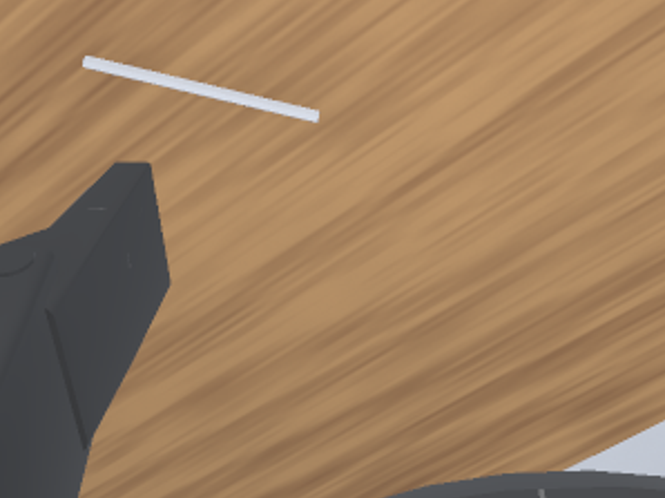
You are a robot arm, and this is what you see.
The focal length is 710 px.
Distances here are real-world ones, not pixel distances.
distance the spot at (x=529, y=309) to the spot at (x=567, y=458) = 7 cm
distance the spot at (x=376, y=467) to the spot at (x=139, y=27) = 18 cm
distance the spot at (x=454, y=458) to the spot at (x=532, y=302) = 8 cm
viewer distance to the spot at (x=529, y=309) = 24 cm
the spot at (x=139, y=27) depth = 19 cm
